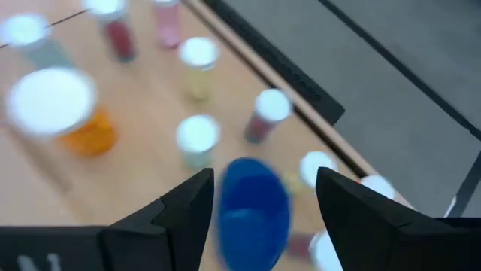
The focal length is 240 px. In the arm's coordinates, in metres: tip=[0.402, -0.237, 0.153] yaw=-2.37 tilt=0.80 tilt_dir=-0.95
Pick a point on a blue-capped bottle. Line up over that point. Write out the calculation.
Blue-capped bottle: pixel (254, 211)
Spot straight below the gripper: (257, 188)
Gap right in the image ≈ -0.001 m
Gap up in the image ≈ -0.011 m
Image right, in the arm's axes = (cos(yaw), sin(yaw)) = (cos(-2.37), sin(-2.37)) = (-0.717, -0.697)
Image up, in the arm's axes = (-sin(yaw), cos(yaw)) = (0.697, -0.717)
Move = gap right × image right + gap up × image up = -0.001 × (-0.717, -0.697) + (-0.011) × (0.697, -0.717) = (-0.007, 0.009) m
New position = tip + move = (0.402, -0.237) + (-0.007, 0.009) = (0.395, -0.228) m
Distance to move = √((-0.007)² + 0.009²) = 0.011 m
Lined up before the move (within 0.02 m)? 0.011 < 0.02, so yes
